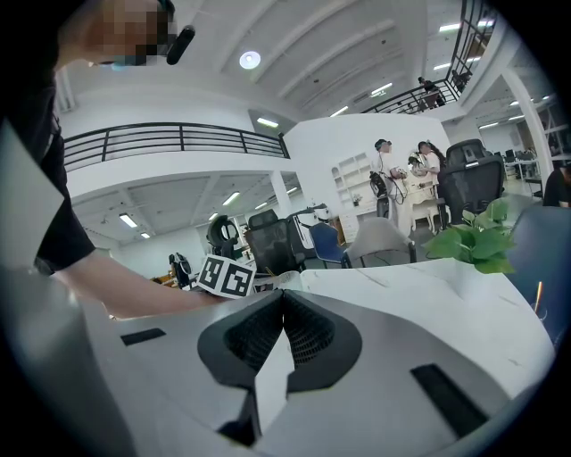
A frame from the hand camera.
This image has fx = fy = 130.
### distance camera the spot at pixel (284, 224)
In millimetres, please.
1452 mm

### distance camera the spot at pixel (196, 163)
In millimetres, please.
2046 mm

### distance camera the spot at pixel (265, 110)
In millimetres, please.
3764 mm

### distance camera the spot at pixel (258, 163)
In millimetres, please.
3038 mm

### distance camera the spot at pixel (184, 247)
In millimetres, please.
5318 mm

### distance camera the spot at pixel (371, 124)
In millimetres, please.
2296 mm

